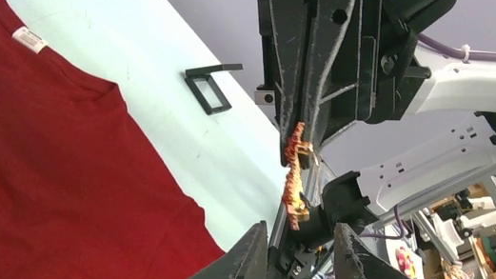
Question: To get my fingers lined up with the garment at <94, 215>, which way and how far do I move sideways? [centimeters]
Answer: 19.6cm to the left, roughly.

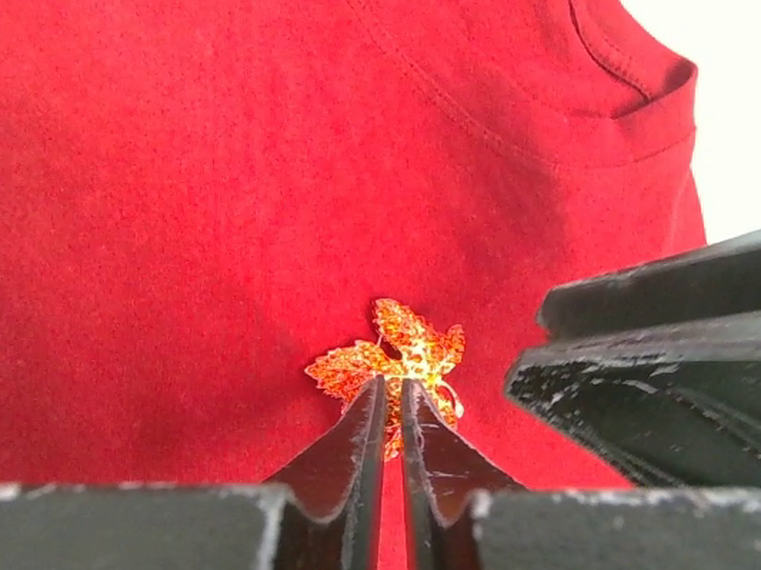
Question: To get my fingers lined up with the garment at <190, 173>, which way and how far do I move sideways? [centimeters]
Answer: 5.1cm to the left, roughly.

